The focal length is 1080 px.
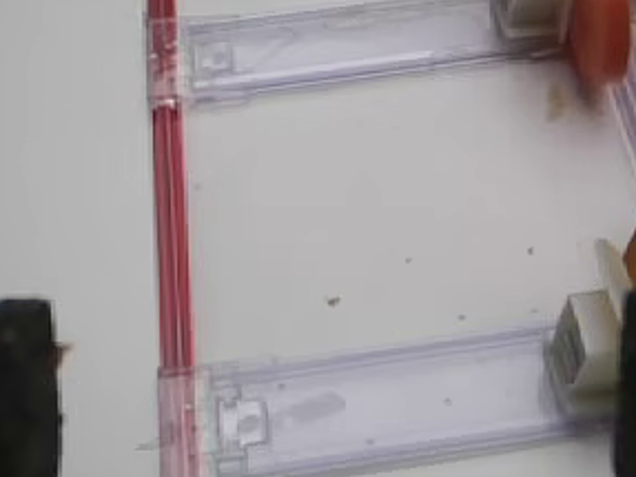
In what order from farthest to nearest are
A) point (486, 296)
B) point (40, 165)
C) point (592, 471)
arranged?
point (40, 165), point (486, 296), point (592, 471)

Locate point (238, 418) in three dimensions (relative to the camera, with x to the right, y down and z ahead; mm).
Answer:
(-24, 54, 341)

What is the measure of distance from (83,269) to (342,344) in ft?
0.298

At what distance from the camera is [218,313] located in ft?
1.171

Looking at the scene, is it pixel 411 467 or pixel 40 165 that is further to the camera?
pixel 40 165

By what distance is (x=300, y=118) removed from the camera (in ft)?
1.276

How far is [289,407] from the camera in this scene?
13.44 inches

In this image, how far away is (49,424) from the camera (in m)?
0.121

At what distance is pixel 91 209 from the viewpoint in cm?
37.7

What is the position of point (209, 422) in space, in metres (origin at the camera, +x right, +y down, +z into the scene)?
(-0.033, 0.056, 0.341)

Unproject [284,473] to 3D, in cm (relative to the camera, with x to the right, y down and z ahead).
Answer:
(-1.0, 6.9, 33.2)

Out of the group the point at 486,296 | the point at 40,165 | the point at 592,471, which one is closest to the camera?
the point at 592,471

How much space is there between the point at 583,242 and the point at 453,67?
0.083 meters

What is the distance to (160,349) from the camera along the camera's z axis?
1.156 feet

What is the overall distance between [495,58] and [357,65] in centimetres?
5.1

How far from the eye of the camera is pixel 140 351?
0.352 meters

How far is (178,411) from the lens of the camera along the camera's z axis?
0.343 meters

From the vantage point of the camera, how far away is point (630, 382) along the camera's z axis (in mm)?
116

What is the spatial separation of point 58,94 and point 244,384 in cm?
13.4

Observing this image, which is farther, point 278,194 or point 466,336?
point 278,194

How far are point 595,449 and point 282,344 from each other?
0.326ft

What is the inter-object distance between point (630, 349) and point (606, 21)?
24.5cm
